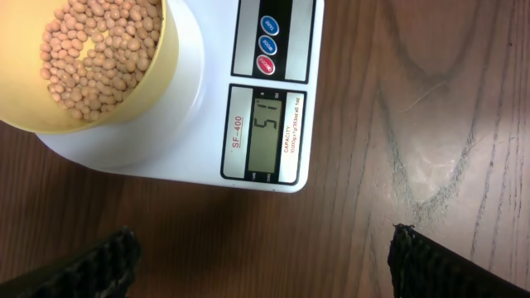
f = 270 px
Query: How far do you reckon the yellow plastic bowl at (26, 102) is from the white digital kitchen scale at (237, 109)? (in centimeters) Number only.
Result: 13.1
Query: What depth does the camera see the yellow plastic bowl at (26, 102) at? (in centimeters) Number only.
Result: 16.3
